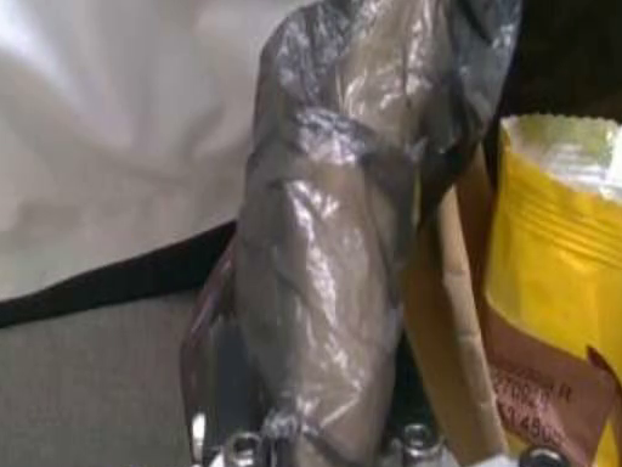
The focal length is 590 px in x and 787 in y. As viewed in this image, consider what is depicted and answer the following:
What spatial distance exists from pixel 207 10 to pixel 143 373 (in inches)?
9.39

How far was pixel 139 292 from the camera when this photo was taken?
305 millimetres

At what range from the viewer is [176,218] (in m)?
0.23

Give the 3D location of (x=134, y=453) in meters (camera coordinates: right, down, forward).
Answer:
(-0.125, 0.116, 0.403)

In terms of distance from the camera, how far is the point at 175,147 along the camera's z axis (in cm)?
18.2

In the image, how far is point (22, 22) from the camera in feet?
0.45

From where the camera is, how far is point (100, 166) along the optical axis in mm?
174

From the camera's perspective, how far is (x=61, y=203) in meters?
0.18

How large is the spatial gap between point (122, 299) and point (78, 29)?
7.12 inches

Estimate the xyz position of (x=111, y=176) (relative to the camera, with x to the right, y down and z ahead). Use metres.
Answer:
(-0.062, -0.013, 0.180)

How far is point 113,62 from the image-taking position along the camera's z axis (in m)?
0.15

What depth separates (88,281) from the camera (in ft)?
0.89

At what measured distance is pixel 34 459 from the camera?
0.39 metres

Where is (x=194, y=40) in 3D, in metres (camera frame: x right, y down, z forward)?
(-0.031, -0.039, 0.159)
